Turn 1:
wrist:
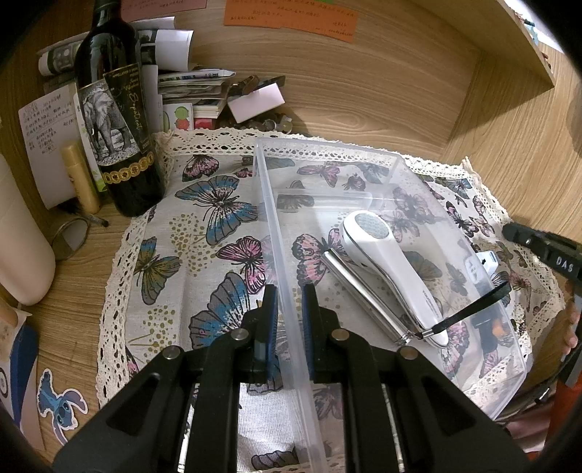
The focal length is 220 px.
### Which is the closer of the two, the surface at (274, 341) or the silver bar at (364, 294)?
The surface at (274, 341).

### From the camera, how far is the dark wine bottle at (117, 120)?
13.3 cm.

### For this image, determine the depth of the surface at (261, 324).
8.5 cm.

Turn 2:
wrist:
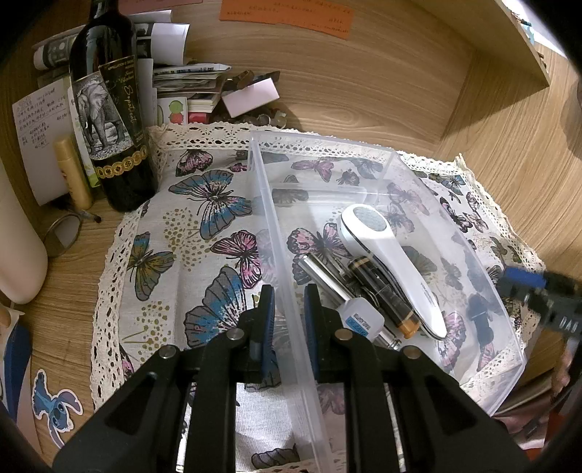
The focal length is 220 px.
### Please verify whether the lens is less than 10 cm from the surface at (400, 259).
No.

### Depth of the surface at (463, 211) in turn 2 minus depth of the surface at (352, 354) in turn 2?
25.8 cm.

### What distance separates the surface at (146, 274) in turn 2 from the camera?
15.5 cm.

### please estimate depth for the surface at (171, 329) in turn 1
13.4 cm.

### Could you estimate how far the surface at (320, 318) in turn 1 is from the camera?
8.9 cm.

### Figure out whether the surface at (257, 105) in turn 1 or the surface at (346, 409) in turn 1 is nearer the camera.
The surface at (346, 409) in turn 1.

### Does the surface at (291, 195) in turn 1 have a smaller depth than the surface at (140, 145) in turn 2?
No.

